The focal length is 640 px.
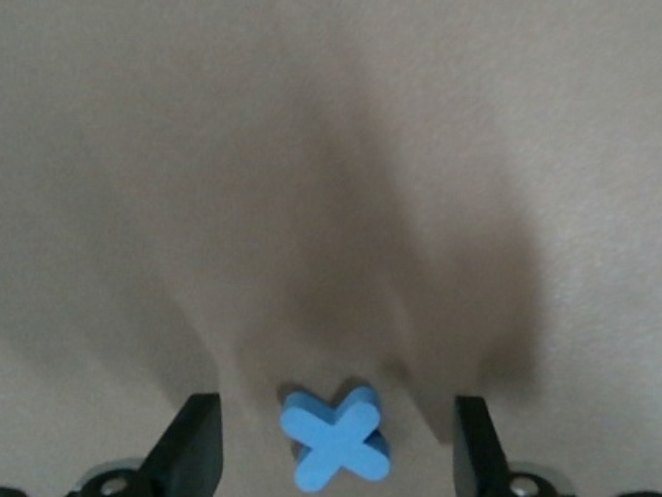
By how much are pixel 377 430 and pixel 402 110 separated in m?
0.079

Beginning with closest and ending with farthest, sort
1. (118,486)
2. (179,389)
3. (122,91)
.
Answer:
(118,486) → (122,91) → (179,389)

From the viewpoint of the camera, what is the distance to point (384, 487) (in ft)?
0.539

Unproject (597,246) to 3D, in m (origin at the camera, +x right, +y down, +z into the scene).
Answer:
(0.060, 0.000, 0.140)

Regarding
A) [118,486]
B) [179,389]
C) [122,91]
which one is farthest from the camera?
[179,389]

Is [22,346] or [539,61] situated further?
[22,346]

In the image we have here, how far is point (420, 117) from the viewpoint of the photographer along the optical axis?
0.445ft

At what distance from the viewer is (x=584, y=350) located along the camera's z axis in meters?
0.147

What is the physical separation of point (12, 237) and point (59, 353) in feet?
0.101

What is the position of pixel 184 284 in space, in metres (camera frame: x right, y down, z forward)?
(-0.034, 0.008, 0.154)

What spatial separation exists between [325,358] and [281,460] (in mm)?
31

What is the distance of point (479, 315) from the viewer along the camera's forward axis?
0.148 m

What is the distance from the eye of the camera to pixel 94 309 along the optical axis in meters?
0.158

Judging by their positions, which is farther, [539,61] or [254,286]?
[254,286]

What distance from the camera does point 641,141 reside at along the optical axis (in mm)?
132

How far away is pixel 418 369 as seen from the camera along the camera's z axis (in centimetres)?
15.3

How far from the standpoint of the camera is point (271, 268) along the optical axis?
15.0 centimetres

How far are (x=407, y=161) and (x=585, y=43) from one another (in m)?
0.045

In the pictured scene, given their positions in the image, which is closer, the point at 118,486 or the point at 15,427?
the point at 118,486

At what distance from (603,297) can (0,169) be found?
5.59 inches

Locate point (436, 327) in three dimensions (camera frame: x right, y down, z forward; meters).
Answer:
(0.025, 0.018, 0.150)

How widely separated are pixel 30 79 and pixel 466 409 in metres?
0.124

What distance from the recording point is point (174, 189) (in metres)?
0.147
